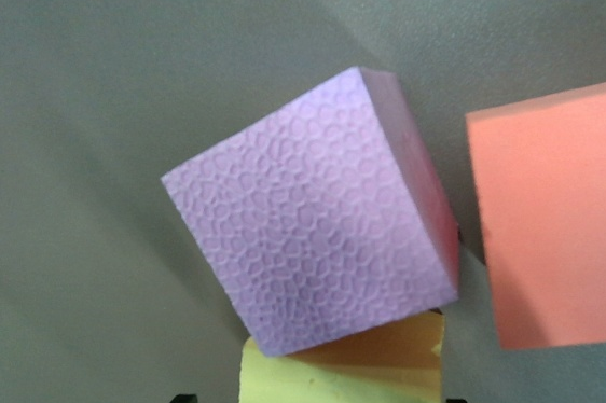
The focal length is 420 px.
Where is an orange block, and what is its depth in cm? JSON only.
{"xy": [583, 168], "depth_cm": 9.1}
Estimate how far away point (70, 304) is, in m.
0.222
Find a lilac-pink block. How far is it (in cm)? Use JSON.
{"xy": [317, 214], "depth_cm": 10.5}
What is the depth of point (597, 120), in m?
0.087
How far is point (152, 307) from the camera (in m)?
0.210
